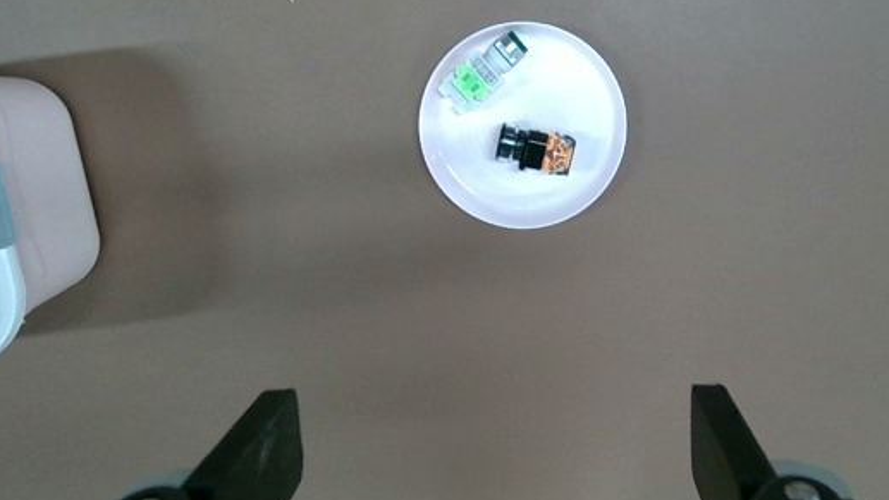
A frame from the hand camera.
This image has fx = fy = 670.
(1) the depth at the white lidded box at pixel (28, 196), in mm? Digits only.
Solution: 519
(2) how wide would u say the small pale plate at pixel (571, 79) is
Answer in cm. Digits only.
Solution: 18.5
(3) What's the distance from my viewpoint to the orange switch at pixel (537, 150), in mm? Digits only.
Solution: 584
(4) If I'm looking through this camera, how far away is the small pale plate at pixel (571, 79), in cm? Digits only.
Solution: 60.0
